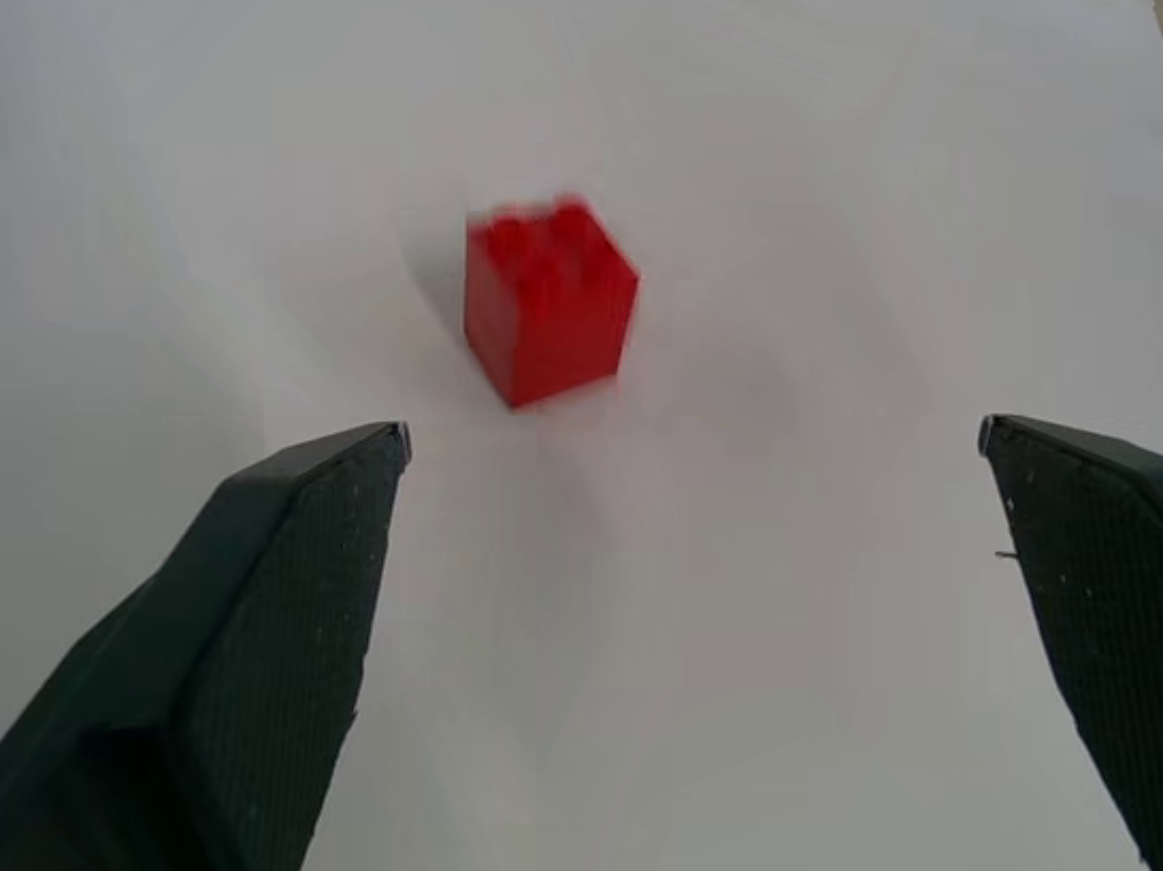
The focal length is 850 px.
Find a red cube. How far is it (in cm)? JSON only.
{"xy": [546, 299], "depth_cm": 17.3}
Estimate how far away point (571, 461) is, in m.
0.187
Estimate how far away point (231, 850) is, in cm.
6.0
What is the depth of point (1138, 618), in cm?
7.2
